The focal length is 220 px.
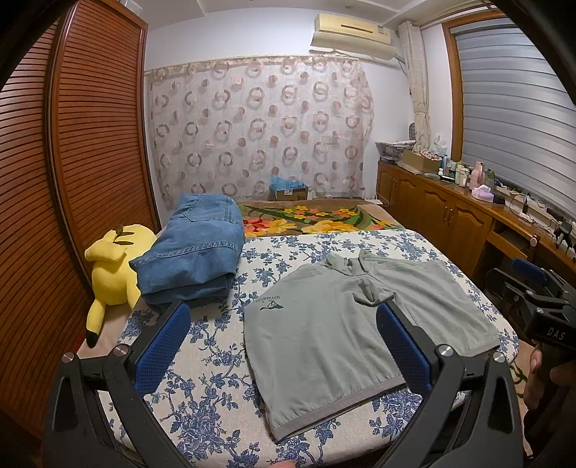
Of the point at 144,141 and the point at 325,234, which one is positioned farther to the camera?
the point at 144,141

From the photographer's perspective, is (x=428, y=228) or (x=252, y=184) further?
(x=252, y=184)

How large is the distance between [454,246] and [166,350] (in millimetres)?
1671

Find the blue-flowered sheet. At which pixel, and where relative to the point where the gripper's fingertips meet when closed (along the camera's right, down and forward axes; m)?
(202, 403), offset (-0.088, 0.144, 0.057)

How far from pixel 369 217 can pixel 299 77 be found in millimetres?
1466

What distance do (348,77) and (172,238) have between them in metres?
2.228

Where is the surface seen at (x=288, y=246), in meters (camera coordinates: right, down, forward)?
(0.015, 0.008, 0.493)

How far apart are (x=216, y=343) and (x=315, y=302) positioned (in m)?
0.160

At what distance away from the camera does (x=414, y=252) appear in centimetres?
45.2

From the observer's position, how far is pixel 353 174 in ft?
6.864

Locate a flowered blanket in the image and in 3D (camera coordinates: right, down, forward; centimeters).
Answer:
(317, 220), at (19.9, -12.6, 124.3)

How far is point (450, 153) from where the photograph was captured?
4.708 feet

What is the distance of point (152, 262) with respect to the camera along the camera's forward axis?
0.279m

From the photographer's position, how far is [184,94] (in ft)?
5.283

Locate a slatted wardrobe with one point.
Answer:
(72, 180)

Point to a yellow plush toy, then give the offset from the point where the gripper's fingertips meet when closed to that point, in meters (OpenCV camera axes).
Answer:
[112, 266], offset (-0.497, 0.037, 0.380)

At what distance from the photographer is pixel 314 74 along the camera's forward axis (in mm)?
1641

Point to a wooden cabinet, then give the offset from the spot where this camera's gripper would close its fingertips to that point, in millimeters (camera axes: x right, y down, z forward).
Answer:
(450, 212), offset (1171, -241, 1083)

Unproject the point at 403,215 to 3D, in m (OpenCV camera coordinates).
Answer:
(1.097, -0.241, 1.788)

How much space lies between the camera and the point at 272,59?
1.548 m

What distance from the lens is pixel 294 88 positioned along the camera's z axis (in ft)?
5.592

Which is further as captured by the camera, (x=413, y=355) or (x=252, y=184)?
(x=252, y=184)
